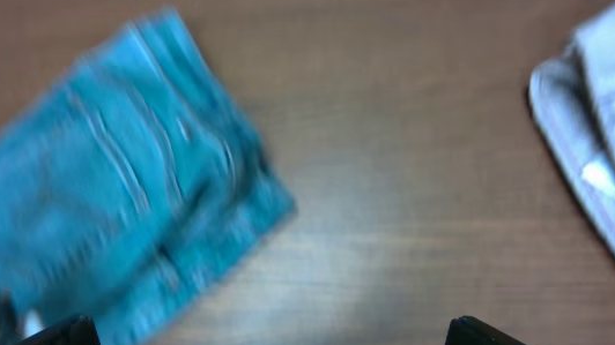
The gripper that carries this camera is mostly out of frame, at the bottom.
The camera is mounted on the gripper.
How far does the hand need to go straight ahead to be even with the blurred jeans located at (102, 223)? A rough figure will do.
About 187 mm
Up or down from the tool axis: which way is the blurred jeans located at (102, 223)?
Down
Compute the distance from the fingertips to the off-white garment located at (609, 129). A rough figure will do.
About 274 mm
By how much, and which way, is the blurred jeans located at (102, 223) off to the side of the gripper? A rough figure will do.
134 mm to the left
